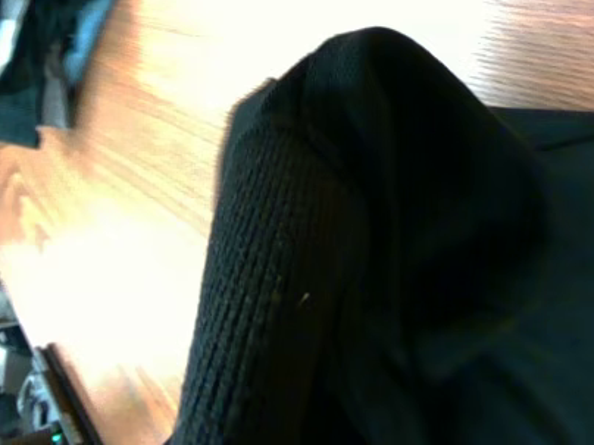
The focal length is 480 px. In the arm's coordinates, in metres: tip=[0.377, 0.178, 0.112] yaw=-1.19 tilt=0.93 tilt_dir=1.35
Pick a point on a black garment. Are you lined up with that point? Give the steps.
Black garment: pixel (471, 284)
Spot straight below the gripper: (475, 292)
Error right in the picture ≈ -0.001 m
Error up in the picture ≈ 0.003 m
Picture right, in the arm's axes = (cos(yaw), sin(yaw)) = (cos(-1.19), sin(-1.19)) = (0.372, -0.928)
Picture up, in the arm's axes = (-sin(yaw), cos(yaw)) = (0.928, 0.372)
Move = error right × picture right + error up × picture up = -0.001 × (0.372, -0.928) + 0.003 × (0.928, 0.372) = (0.002, 0.002) m
New position = tip + move = (0.377, 0.178) + (0.002, 0.002) = (0.379, 0.180) m
Length of the move = √(0.002² + 0.002²) = 0.003 m
Lined up (within 0.02 m)? 0.003 < 0.02, so yes
